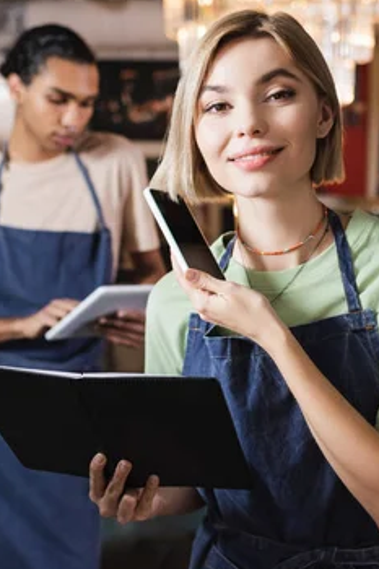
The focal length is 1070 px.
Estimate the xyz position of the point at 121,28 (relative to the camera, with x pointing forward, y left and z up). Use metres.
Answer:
(4.00, 0.25, 0.95)

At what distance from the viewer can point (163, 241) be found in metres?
2.95

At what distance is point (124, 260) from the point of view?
2965 mm

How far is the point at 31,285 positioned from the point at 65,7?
1511mm

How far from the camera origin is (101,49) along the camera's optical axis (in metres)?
3.70

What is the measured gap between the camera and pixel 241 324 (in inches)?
60.4

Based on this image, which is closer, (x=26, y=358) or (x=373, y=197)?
(x=26, y=358)

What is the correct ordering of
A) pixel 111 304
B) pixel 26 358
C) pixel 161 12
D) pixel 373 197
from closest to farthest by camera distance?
pixel 111 304, pixel 26 358, pixel 161 12, pixel 373 197

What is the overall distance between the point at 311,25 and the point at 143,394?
10.7 feet

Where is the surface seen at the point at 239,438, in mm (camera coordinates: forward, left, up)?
(1719, -81, -246)

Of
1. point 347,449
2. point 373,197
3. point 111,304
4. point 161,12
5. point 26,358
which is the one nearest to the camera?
point 347,449

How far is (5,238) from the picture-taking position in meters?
2.96

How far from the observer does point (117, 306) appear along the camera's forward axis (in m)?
2.34

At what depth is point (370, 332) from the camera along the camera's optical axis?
163 centimetres

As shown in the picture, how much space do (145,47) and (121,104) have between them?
0.63 m

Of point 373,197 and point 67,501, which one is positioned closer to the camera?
point 67,501

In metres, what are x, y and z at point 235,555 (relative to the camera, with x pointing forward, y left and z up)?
(1.77, -0.08, -0.45)

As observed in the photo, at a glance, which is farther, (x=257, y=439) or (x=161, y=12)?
(x=161, y=12)

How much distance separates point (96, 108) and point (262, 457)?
180cm

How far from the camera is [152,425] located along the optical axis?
1.54m

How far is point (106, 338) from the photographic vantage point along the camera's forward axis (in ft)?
9.43

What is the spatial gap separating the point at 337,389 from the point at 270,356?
12 centimetres

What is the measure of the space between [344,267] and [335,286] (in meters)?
0.03
